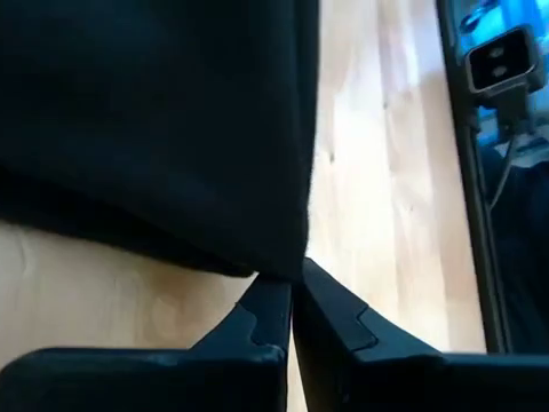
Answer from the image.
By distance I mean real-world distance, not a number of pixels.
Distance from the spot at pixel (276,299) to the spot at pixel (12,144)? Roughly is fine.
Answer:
8 cm
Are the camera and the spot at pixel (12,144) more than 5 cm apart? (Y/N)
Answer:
Y
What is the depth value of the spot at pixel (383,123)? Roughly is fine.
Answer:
24 cm
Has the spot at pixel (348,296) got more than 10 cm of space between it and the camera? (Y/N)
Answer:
N
